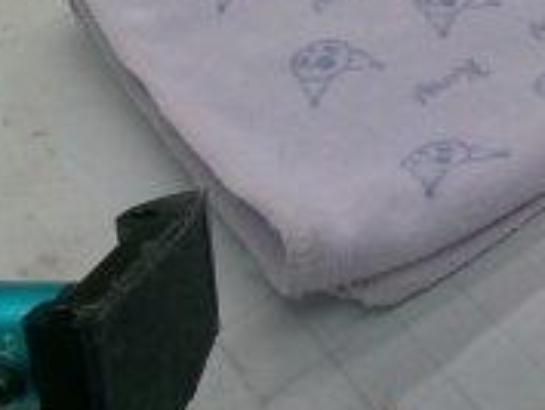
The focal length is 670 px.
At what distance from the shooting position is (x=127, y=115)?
236 millimetres

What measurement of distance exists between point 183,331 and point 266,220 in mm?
79

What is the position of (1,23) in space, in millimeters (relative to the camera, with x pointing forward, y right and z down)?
(279, -103, -71)

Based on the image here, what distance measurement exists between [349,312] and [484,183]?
5.0cm

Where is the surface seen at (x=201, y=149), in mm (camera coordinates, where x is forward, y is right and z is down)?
(195, -19, -16)

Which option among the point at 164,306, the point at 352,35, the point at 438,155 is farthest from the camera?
the point at 352,35

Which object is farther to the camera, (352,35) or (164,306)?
(352,35)

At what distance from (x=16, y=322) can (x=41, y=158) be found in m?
0.153

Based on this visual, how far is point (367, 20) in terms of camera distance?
233 mm

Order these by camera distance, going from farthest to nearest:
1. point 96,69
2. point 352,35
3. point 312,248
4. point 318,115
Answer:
point 96,69
point 352,35
point 318,115
point 312,248

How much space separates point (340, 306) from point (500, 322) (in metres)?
0.042

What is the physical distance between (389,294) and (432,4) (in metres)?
0.118

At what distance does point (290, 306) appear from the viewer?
0.180 m

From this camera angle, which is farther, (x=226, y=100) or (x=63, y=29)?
(x=63, y=29)

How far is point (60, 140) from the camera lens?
232 mm

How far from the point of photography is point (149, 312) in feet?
0.273

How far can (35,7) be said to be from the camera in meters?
0.282

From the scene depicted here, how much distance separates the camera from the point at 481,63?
21.1 cm

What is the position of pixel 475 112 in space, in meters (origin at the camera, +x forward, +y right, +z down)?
(0.195, 0.061, -0.028)

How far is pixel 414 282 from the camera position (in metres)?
0.175

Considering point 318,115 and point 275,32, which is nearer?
point 318,115

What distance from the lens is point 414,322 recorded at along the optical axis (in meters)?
0.171
